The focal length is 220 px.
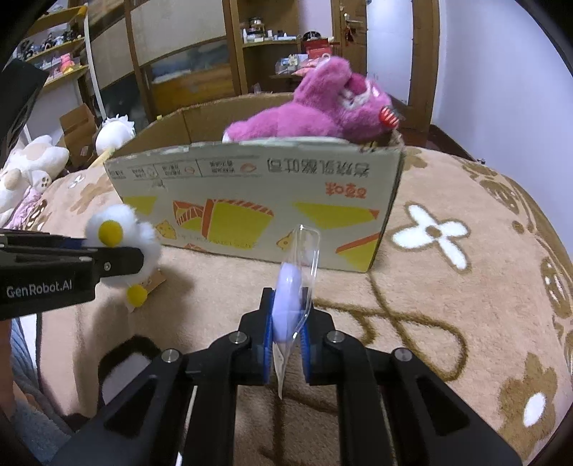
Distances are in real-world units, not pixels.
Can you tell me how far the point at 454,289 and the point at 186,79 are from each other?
5.278ft

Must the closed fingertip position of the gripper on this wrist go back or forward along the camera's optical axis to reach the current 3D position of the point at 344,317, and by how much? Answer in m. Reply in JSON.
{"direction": "forward", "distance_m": 0.023}

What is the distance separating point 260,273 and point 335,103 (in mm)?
143

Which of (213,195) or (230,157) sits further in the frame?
(213,195)

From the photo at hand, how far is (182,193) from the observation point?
0.499ft

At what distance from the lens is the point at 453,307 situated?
13.7cm

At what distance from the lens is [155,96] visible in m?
1.107

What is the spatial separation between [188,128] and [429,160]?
375mm

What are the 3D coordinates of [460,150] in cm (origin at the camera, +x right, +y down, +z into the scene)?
(134.1, -67.2, 121.1)

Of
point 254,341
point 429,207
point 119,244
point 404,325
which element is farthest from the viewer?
point 429,207

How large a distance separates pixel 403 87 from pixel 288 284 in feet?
6.795

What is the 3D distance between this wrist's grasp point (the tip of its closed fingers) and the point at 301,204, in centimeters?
5.9

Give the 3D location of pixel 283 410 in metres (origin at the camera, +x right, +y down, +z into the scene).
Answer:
(-0.002, 0.110, 0.110)

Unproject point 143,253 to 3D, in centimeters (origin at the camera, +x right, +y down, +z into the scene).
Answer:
(-9.6, 1.1, 12.7)

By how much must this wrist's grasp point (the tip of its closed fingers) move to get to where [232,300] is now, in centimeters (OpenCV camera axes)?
(-4.4, 1.4, 4.1)

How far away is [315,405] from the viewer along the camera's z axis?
4.34 inches

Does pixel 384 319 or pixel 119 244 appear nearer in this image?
pixel 119 244

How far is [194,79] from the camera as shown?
1055 mm

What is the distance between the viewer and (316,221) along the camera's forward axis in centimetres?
14.6

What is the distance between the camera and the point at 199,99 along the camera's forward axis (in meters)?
1.154

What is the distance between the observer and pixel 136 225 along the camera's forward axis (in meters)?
0.123

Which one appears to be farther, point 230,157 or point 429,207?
point 429,207

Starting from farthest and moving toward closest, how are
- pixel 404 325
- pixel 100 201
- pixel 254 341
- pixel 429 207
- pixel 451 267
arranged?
1. pixel 100 201
2. pixel 429 207
3. pixel 451 267
4. pixel 404 325
5. pixel 254 341

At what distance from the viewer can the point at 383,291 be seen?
6.39 inches

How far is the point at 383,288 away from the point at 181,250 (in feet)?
0.647

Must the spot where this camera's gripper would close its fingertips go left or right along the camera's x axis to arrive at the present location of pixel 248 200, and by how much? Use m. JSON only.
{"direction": "left", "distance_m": 0.026}

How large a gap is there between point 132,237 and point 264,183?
94 mm
